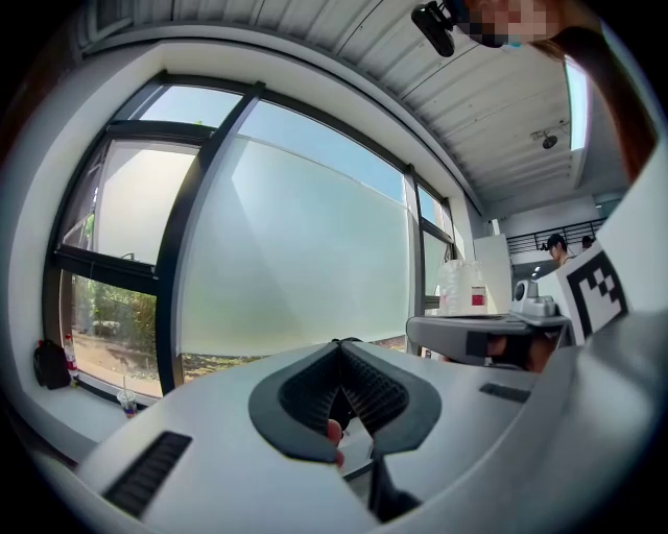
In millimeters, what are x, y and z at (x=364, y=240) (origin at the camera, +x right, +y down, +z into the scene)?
(216, -181, 1130)

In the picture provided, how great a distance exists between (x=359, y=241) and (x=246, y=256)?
73.0 cm

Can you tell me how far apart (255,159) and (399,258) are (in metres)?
1.302

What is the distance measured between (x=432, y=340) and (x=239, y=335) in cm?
82.0

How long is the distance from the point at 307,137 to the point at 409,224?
119.3 cm

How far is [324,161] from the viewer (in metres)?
1.043

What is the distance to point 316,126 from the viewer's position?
105.6 centimetres

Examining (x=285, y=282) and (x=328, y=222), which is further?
(x=328, y=222)

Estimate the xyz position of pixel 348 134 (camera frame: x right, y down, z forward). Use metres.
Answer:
(0.116, -1.179, 1.172)

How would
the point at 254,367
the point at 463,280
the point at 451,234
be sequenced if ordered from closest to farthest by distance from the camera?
1. the point at 254,367
2. the point at 463,280
3. the point at 451,234

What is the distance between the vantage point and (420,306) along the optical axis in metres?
1.237

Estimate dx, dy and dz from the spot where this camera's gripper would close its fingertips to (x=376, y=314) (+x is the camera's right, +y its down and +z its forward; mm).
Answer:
(292, 308, 995)

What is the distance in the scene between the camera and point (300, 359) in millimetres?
84

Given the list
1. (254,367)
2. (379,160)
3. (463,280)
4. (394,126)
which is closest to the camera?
(254,367)

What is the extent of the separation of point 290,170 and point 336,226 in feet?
1.551

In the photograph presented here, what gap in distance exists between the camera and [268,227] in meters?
0.800

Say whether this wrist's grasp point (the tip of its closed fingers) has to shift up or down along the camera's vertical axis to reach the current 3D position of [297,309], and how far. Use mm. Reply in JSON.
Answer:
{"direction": "down", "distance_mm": 187}

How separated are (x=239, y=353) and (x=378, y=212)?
1346 millimetres

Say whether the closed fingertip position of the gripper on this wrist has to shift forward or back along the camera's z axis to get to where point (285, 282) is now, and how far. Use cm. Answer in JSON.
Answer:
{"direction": "forward", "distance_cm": 70.2}

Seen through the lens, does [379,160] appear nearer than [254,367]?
No

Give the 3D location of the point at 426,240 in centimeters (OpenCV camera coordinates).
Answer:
(99.0, -27.0, 156.6)

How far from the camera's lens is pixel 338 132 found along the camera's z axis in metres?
1.159

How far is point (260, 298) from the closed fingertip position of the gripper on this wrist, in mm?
743

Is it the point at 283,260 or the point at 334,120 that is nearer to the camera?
the point at 283,260

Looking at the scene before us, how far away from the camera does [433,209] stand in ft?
6.290

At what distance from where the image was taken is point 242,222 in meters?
0.731

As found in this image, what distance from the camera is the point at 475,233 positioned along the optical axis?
1.838 meters
